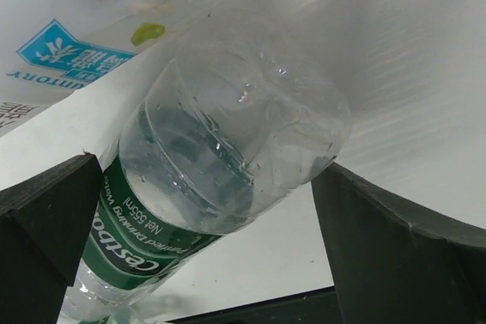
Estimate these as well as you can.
1. Sweeping your eyes across the image from right to left, which do you reach first, the green label at x=136, y=247 or the bottle at x=237, y=130?
the bottle
2. Sweeping your gaze from the left side of the picture, which of the bottle at x=237, y=130 or the green label at x=136, y=247 would you notice earlier?
the green label
